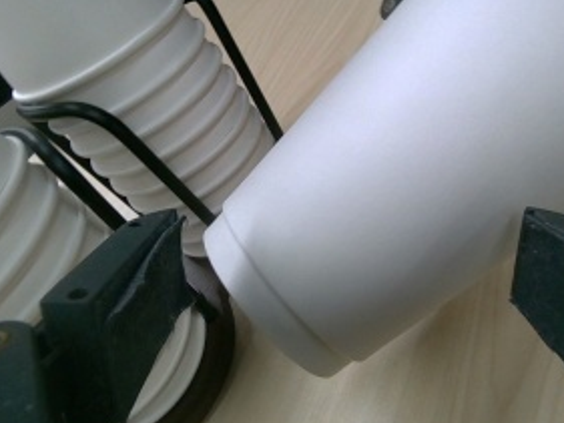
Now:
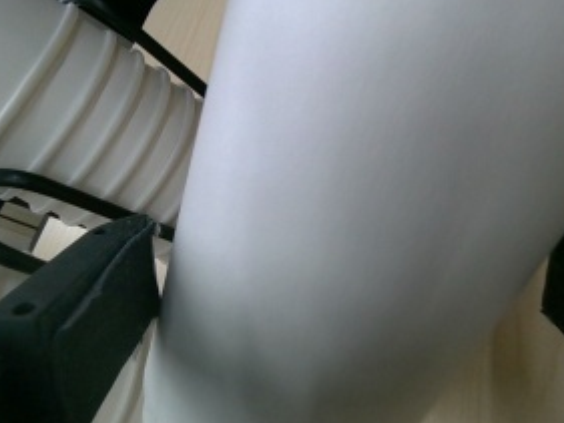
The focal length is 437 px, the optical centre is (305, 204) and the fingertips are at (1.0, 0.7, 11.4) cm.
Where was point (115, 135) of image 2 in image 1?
[188, 107]
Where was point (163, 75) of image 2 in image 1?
[231, 71]
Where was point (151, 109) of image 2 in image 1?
[219, 95]
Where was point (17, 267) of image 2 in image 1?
[79, 193]
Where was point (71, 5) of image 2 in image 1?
out of view
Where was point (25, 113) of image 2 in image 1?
[124, 63]
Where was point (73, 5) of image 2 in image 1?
out of view
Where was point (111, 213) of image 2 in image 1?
[161, 173]
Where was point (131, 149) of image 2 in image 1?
[196, 123]
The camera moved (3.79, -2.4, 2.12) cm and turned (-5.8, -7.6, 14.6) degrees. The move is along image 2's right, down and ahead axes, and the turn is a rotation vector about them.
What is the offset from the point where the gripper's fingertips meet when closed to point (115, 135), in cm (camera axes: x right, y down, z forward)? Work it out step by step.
Match in image 1: (188, 107)
Lens distortion: small
Without the rotation = (188, 107) rotated by (5.8, 7.6, -14.6) degrees = (220, 89)
Disparity in x = 220 - 115 = 105 px
Pixels from centre = 220 - 305 = -85 px
Depth = (focal length * move right - pixels from centre * move ahead) / disparity = (437 * 3.79 - (-85) * 2.12) / 105 = (1656.23 - (-180.2)) / 105 = 1836.43 / 105 = 17.5 cm
Right of the camera = (x - centre x) * depth / focal length = (115 - 305) * 17.5 / 437 = -7.6 cm
Down from the camera = (y - centre y) * depth / focal length = (135 - 204) * 17.5 / 437 = -2.8 cm
Offset = (right, down, depth) - fingertips = (-7.6, -2.8, 17.5) - (1.0, 0.7, 11.4) = (-8.6, -3.5, 6.1) cm
Between the fingers? no
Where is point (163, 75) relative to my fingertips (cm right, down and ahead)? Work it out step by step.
Match in image 1: (231, 71)
Lens distortion: small
Without the rotation = (231, 71) rotated by (5.8, 7.6, -14.6) degrees = (250, 41)
Disparity in x = 250 - 163 = 87 px
Pixels from centre = 250 - 305 = -55 px
Depth = (focal length * move right - pixels from centre * move ahead) / disparity = (437 * 3.79 - (-55) * 2.12) / 87 = (1656.23 - (-116.6)) / 87 = 1772.83 / 87 = 20.4 cm
Right of the camera = (x - centre x) * depth / focal length = (163 - 305) * 20.4 / 437 = -6.6 cm
Down from the camera = (y - centre y) * depth / focal length = (75 - 204) * 20.4 / 437 = -6.0 cm
Offset = (right, down, depth) - fingertips = (-6.6, -6.0, 20.4) - (1.0, 0.7, 11.4) = (-7.6, -6.7, 9.0) cm
Between the fingers? no
